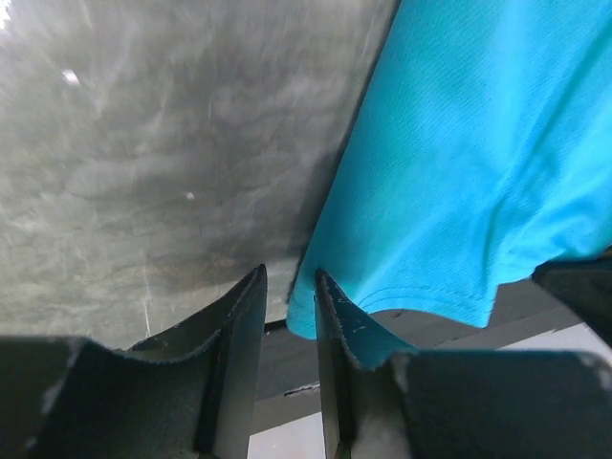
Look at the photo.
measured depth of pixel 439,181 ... 13.4 cm.
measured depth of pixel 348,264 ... 14.6 cm.
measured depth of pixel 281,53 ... 9.8 cm.
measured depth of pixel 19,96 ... 8.3 cm.
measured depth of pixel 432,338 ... 26.6 cm.
